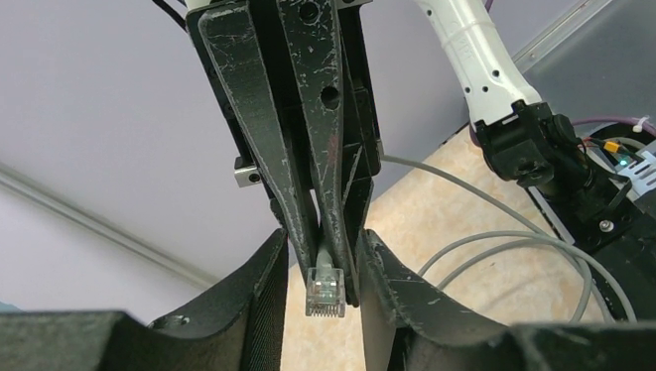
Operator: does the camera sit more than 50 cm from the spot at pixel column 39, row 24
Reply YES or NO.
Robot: YES
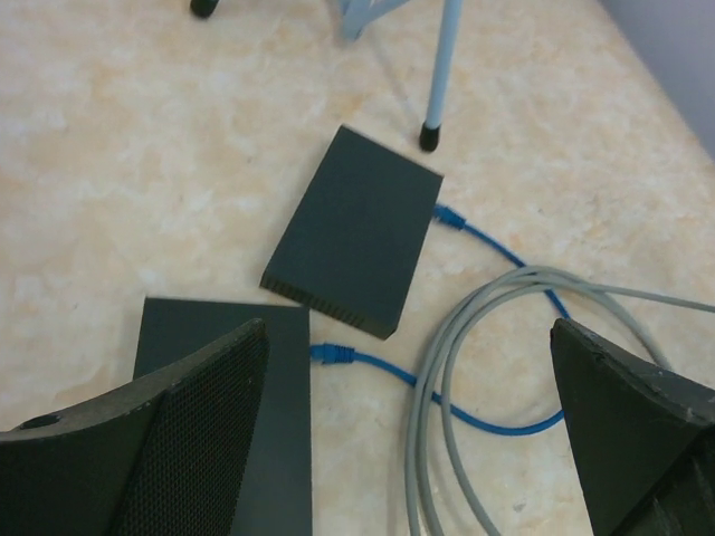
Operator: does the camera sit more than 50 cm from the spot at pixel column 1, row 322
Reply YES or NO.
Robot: NO
